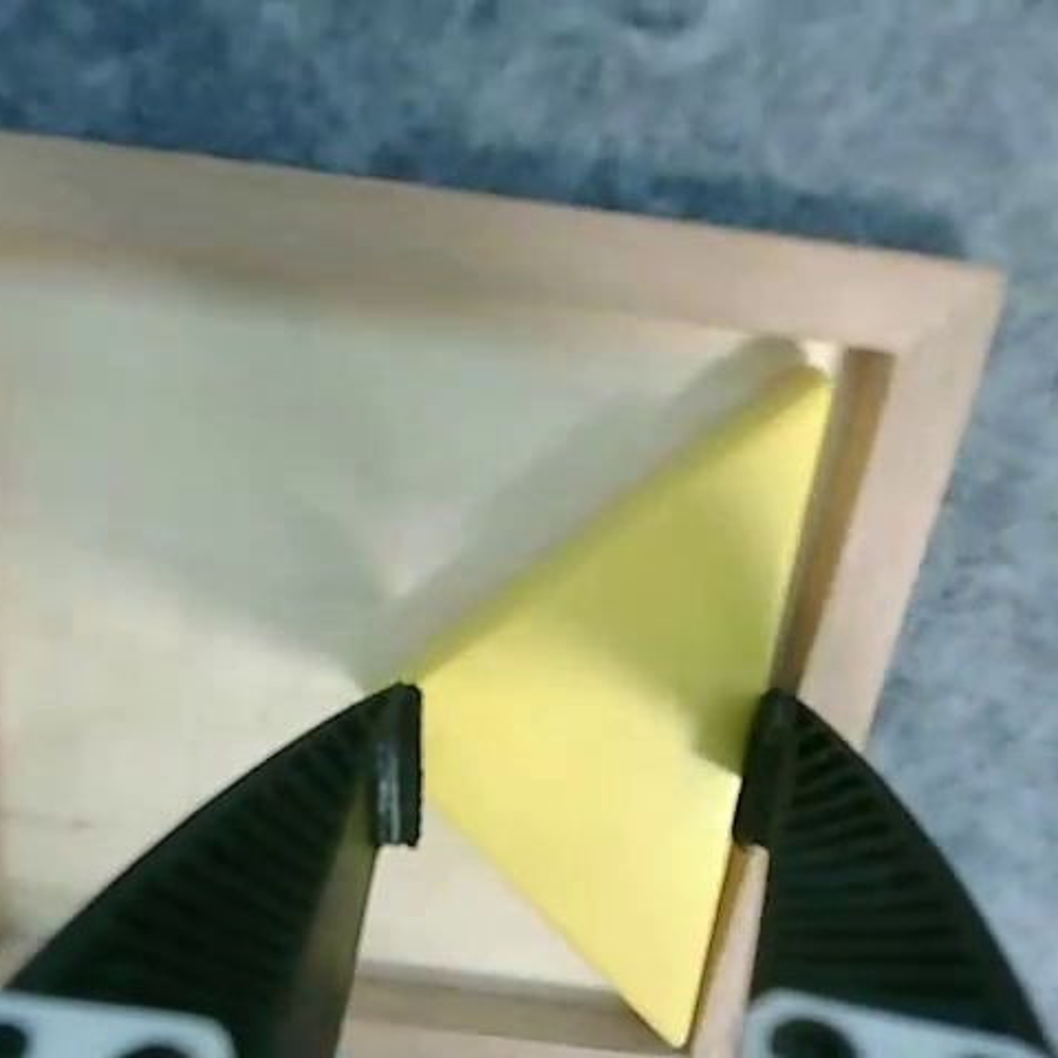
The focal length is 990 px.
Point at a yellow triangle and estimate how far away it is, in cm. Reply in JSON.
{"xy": [589, 706], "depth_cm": 12.0}
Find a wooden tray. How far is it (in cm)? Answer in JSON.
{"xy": [219, 428], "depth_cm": 11.7}
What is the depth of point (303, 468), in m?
0.119
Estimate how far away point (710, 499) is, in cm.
11.0
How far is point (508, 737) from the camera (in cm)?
12.2
